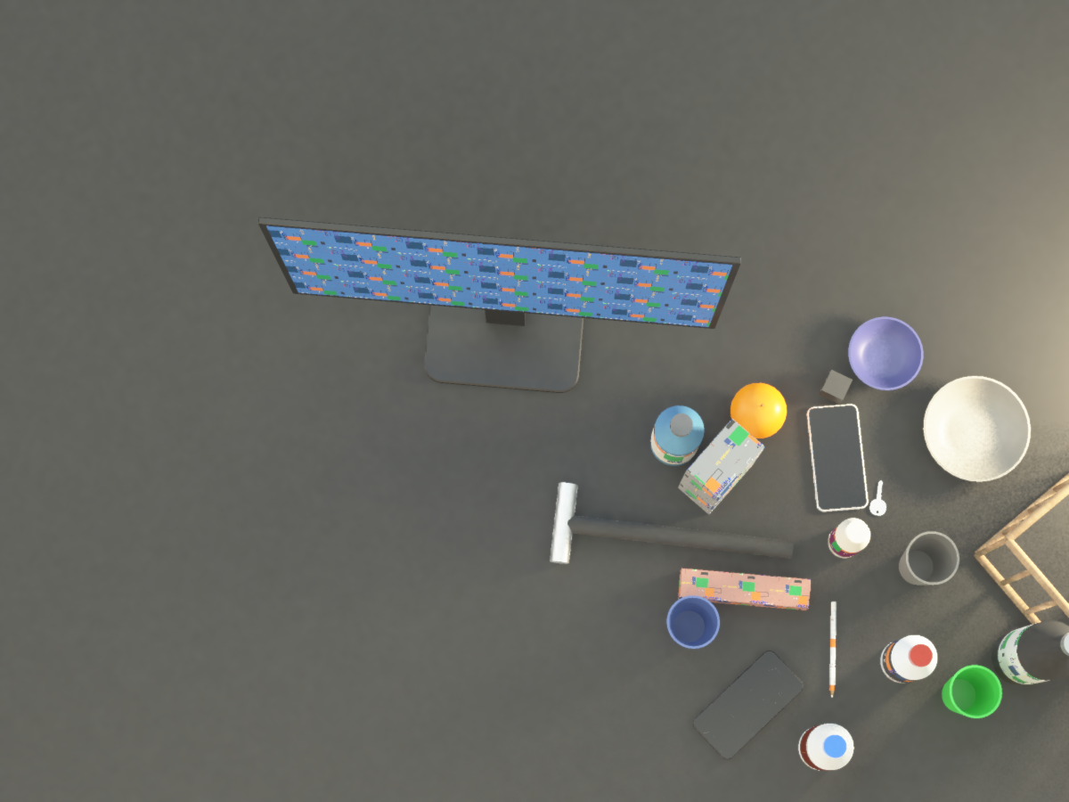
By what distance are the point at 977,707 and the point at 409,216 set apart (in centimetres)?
105.0

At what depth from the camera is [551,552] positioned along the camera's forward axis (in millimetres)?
2813

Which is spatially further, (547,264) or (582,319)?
(582,319)

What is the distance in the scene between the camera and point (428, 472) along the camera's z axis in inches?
112.36

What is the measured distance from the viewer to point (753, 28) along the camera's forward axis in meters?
2.97

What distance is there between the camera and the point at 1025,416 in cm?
283.1

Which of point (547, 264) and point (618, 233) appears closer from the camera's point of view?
point (547, 264)

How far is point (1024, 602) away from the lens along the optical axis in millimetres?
2820

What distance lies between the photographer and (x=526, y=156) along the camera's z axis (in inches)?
115.70

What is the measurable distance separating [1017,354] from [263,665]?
1.15 metres

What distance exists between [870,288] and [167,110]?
104.9cm

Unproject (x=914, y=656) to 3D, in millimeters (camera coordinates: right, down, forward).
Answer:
(498, 335, 2663)

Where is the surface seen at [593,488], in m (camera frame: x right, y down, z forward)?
(0.083, 0.123, 2.850)

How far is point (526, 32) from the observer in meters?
2.97

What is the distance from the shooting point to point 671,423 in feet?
8.92

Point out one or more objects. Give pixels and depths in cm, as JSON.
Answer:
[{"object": "phone", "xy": [836, 458], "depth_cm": 284.9}, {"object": "bottle", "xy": [849, 538], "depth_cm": 271.6}]

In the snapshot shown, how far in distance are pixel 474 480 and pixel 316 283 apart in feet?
1.22
